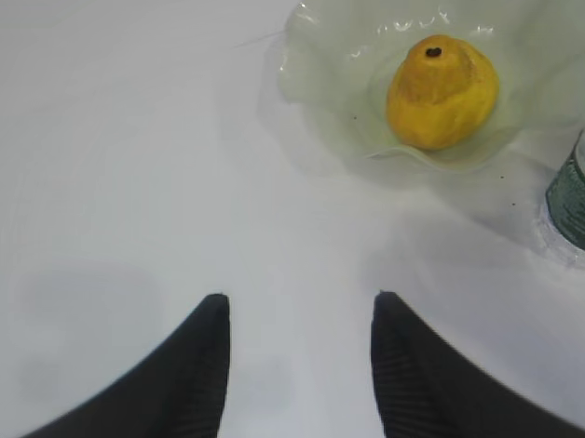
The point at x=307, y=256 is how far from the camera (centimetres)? 31.9 centimetres
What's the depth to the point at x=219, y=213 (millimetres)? 351 millimetres
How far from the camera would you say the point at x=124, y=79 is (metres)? 0.443 metres
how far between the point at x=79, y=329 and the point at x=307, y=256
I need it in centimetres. 17.1 centimetres
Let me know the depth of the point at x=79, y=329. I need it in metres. 0.332 metres
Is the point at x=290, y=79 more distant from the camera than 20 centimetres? Yes
